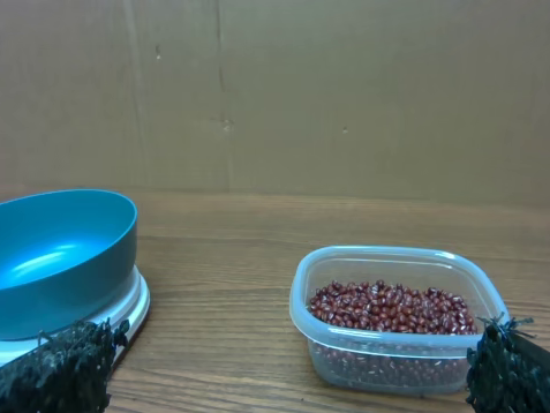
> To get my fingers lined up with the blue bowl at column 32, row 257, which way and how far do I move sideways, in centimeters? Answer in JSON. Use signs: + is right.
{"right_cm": -27.0}
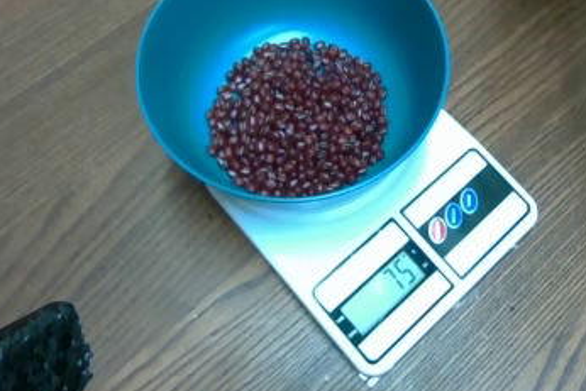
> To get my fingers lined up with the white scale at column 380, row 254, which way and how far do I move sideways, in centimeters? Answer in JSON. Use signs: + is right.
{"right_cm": 1.5}
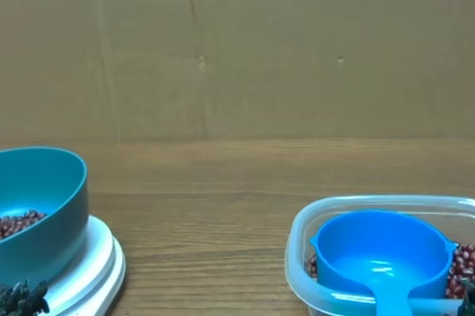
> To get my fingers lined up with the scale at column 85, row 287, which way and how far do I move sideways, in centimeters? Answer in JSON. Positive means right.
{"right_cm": -12.4}
